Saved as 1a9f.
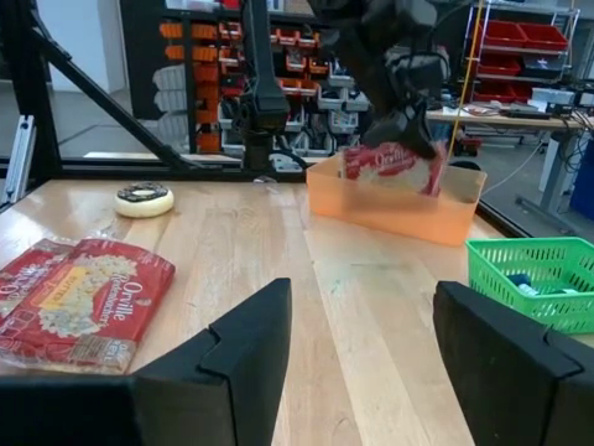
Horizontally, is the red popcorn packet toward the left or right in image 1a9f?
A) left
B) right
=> A
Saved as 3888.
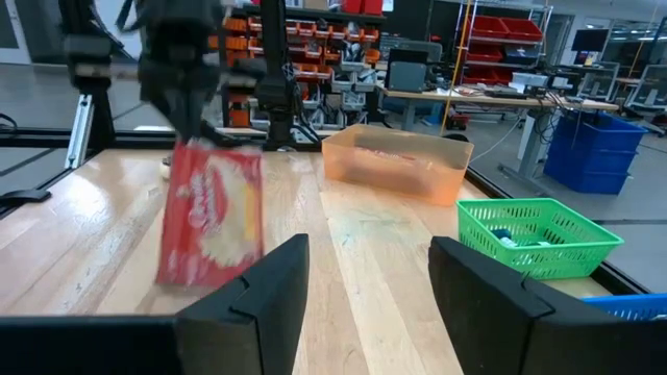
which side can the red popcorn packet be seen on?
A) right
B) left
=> B
